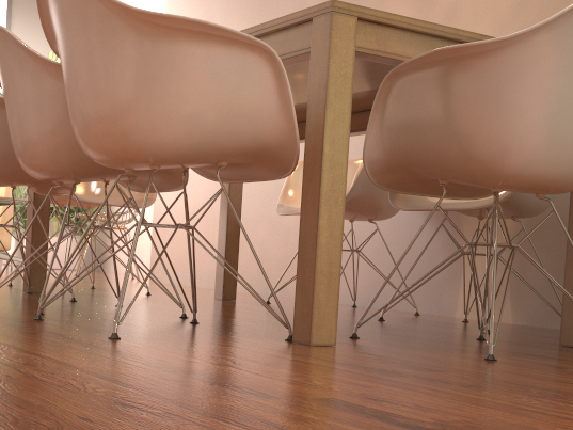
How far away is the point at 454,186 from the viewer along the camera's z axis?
107 inches

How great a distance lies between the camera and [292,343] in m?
2.27

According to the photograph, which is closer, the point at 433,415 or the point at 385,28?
the point at 433,415

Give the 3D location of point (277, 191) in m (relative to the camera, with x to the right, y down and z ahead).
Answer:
(-0.05, -0.13, 5.48)

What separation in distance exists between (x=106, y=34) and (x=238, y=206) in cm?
233

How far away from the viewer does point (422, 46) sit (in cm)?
244

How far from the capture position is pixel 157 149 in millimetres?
2214

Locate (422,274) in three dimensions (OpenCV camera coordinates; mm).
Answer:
(624, 281, 4440)

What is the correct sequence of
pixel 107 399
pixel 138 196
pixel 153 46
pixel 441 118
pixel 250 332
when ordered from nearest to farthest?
1. pixel 107 399
2. pixel 153 46
3. pixel 441 118
4. pixel 250 332
5. pixel 138 196

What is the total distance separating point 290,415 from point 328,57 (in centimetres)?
125

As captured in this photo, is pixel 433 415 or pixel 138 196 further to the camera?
pixel 138 196

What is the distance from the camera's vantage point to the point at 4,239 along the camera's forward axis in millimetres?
8247

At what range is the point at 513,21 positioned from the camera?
4131 millimetres

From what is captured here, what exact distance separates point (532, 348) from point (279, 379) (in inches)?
51.3

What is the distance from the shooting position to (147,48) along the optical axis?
213 centimetres

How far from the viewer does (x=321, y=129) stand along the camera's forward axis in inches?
88.7

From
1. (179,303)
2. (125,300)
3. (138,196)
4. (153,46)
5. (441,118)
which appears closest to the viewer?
(153,46)

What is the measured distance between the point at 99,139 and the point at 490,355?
3.41ft

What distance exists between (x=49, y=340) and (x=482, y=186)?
1154 mm

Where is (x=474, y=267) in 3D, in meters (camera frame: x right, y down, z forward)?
(0.47, 0.13, 2.41)

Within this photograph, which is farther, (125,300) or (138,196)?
(138,196)

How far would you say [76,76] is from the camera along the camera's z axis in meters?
2.26

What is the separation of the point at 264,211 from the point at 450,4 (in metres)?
1.70
